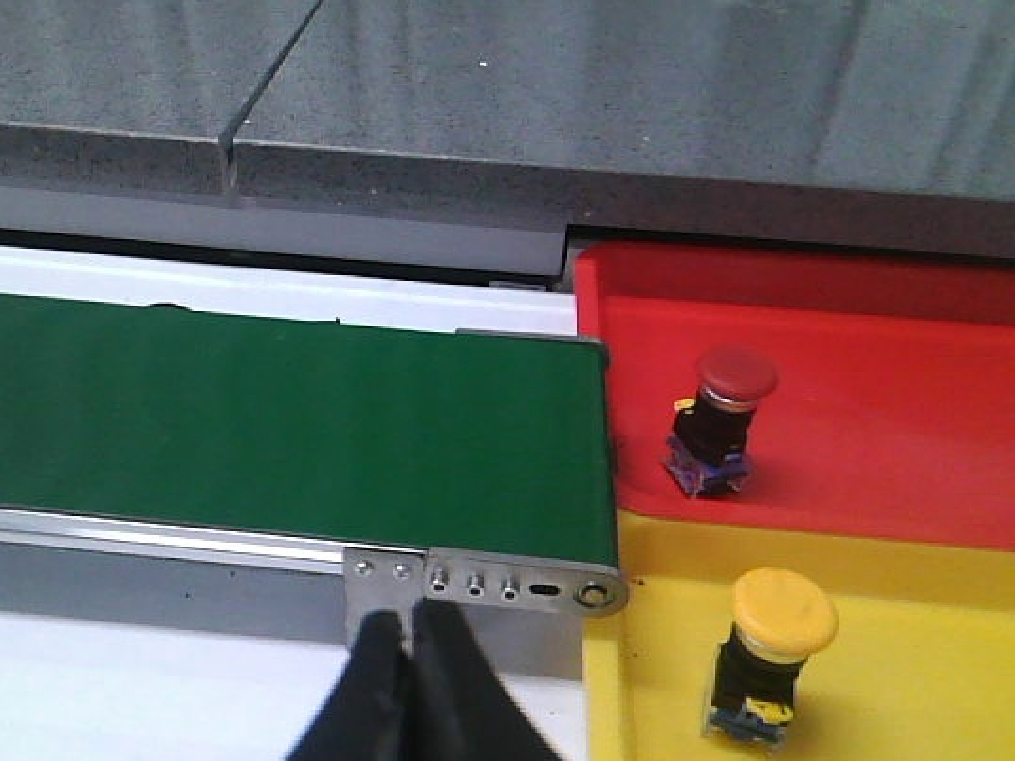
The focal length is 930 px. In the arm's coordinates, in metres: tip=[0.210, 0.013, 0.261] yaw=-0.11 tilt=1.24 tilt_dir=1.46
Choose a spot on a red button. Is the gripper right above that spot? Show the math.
Red button: pixel (738, 372)
Where the gripper would land: below the image
Offset right in the image ≈ 0.153 m
Offset up in the image ≈ 0.290 m
Image right, in the arm's axes = (cos(yaw), sin(yaw)) = (cos(-0.11), sin(-0.11)) = (0.994, -0.110)
Image up, in the arm's axes = (-sin(yaw), cos(yaw)) = (0.110, 0.994)
Move = offset right * image right + offset up * image up = 0.153 * (0.994, -0.110) + 0.290 * (0.110, 0.994) = (0.184, 0.271) m
Goal = tip + move = (0.210, 0.013) + (0.184, 0.271) = (0.394, 0.284) m
Distance to move = sqrt(0.184^2 + 0.271^2) = 0.328 m
Lined up (within 0.02 m)? 0.328 >= 0.02, so no
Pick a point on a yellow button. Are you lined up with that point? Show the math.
Yellow button: pixel (784, 613)
Where the gripper would land: below the image
Offset right in the image ≈ 0.132 m
Offset up in the image ≈ 0.150 m
Image right, in the arm's axes = (cos(yaw), sin(yaw)) = (cos(-0.11), sin(-0.11)) = (0.994, -0.110)
Image up, in the arm's axes = (-sin(yaw), cos(yaw)) = (0.110, 0.994)
Move = offset right * image right + offset up * image up = 0.132 * (0.994, -0.110) + 0.150 * (0.110, 0.994) = (0.148, 0.135) m
Goal = tip + move = (0.210, 0.013) + (0.148, 0.135) = (0.358, 0.148) m
Distance to move = sqrt(0.148^2 + 0.135^2) = 0.200 m
Lined up (within 0.02 m)? 0.200 >= 0.02, so no
